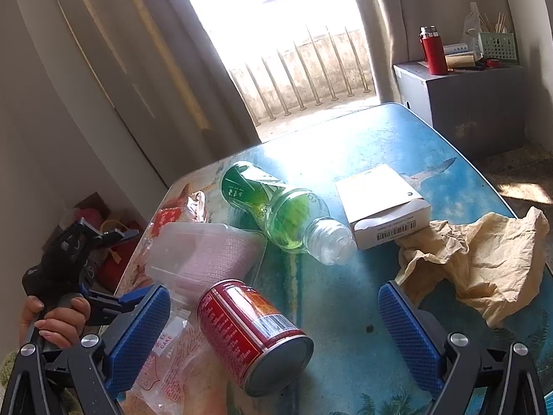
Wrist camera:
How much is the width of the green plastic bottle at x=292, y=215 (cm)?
6.9 centimetres.
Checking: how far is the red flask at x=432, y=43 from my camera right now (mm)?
643 millimetres.
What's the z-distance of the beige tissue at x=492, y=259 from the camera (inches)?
6.6 inches.
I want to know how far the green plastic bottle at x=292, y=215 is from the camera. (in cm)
26.4 centimetres.
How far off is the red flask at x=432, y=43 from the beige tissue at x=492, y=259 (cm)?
89.6 centimetres.
